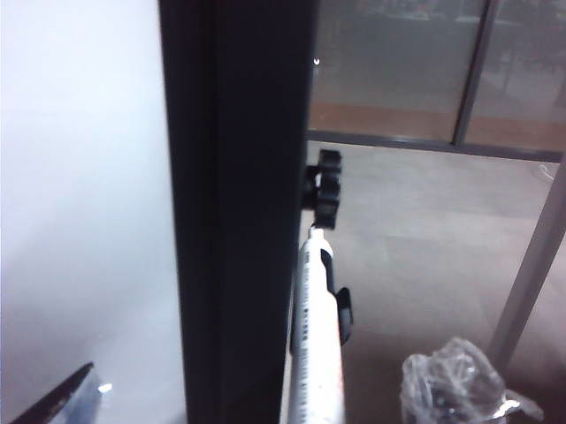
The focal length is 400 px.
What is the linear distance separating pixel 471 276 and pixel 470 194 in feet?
2.55

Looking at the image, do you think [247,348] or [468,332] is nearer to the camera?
[247,348]

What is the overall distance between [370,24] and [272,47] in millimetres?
2564

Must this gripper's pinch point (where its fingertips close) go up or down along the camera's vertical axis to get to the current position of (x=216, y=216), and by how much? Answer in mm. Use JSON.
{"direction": "up", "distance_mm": 36}

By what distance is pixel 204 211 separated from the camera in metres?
0.11

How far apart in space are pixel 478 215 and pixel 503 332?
1172mm

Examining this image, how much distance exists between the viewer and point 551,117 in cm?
248.3

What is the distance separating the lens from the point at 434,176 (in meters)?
2.39

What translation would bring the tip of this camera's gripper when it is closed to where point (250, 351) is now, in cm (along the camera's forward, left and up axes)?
(2.5, 0.2, -0.5)

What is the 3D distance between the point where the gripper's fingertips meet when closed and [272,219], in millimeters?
35

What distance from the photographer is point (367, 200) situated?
2.07 m

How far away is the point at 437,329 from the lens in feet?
4.30

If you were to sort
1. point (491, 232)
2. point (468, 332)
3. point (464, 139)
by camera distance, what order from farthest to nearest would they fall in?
point (464, 139) > point (491, 232) > point (468, 332)

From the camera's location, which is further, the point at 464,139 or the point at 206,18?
the point at 464,139

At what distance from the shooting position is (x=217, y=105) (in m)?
0.09

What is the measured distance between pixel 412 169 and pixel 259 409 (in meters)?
2.48

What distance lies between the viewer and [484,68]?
7.877 ft

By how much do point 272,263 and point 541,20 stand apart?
9.119 ft

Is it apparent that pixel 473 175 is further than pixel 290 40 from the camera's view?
Yes

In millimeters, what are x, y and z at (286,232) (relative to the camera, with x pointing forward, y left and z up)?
(100, 0, -5)

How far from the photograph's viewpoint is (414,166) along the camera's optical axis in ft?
8.23

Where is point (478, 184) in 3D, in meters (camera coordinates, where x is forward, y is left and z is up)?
(2.321, -1.091, 0.153)

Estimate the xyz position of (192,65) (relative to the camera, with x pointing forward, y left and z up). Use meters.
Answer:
(0.090, 0.021, 0.032)

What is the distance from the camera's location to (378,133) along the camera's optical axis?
2670 millimetres

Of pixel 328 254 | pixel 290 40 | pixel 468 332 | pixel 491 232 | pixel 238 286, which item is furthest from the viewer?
pixel 491 232

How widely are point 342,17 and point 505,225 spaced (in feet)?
4.82
